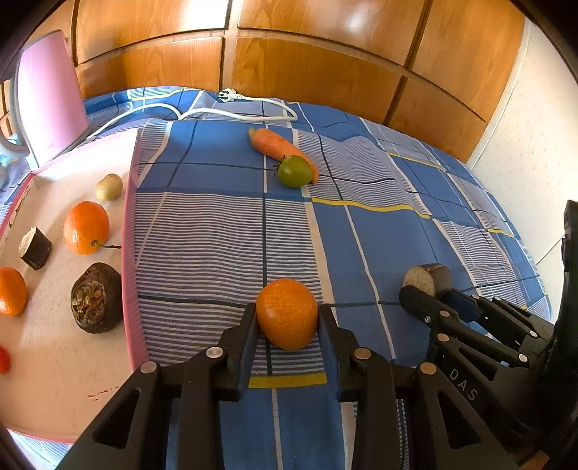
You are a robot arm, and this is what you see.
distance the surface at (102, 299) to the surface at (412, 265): 23.2 cm.
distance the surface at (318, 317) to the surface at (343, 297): 4.1 cm.
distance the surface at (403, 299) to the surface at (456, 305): 4.7 cm.
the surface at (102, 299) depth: 8.8 cm.
